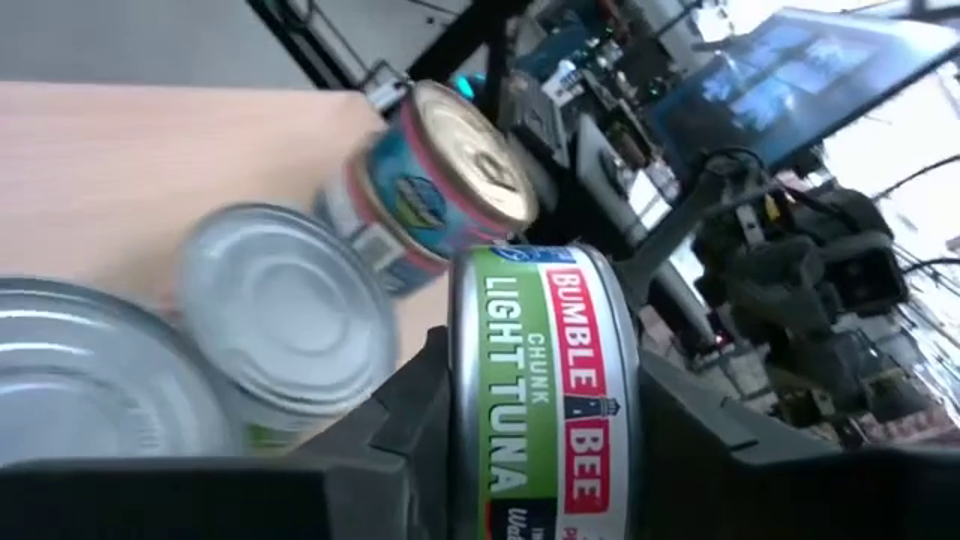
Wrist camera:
the green label at (515, 392) length estimate:
4.4 cm.
the green label at (515, 392) width:
1.3 cm.
distance between the green-sided tin at (545, 360) and the green label at (515, 392):
0.8 cm.
the green-sided tin depth value:
8.7 cm.
